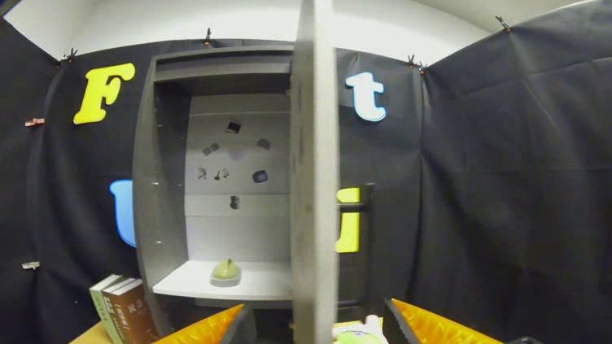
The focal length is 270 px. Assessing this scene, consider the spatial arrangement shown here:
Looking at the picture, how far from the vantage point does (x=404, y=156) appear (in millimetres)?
1168

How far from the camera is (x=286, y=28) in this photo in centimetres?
115.5

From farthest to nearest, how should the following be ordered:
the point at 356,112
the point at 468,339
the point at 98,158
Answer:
the point at 356,112, the point at 98,158, the point at 468,339

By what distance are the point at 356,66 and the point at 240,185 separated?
2.776 ft

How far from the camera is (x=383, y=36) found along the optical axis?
1247mm

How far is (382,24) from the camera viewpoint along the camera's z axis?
4.133 feet

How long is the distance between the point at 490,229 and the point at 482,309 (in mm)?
383

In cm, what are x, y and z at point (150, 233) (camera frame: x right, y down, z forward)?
(-37.0, 15.7, 53.7)

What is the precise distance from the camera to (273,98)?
821 millimetres

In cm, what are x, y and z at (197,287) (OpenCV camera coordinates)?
(-25.7, 29.9, 52.6)

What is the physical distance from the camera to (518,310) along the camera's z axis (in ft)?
1.964

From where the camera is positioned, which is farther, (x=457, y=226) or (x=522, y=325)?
(x=457, y=226)

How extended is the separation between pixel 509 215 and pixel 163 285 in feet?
3.629

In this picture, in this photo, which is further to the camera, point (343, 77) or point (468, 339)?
point (343, 77)

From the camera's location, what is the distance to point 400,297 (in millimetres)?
1108

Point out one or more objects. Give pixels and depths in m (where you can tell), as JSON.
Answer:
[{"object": "grey cabinet", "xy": [175, 161], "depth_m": 0.706}, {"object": "dark handle", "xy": [365, 194]}, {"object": "white shelf", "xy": [246, 288]}]

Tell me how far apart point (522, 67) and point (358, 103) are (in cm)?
73.8

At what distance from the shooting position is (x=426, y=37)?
1295 mm
